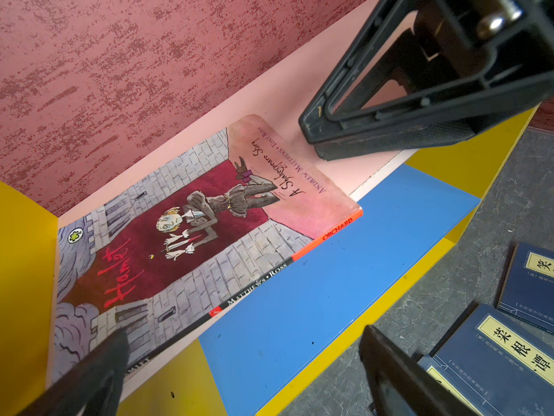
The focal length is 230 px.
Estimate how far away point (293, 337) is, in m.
0.35
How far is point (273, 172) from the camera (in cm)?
17.9
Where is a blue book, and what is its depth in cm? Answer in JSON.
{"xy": [520, 379], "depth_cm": 34.0}
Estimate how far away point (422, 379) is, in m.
0.07
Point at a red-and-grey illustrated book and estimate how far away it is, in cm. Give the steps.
Pixel: (164, 256)
Edge pixels: (52, 336), (299, 157)
Span in pixels = sqrt((299 - 52)^2 + (336 - 157)^2) = 305 px
Physical span: about 20.5 cm
Distance from the camera = focal length * physical span / span in pixels = 230 * 20.5 / 305 = 15.5 cm
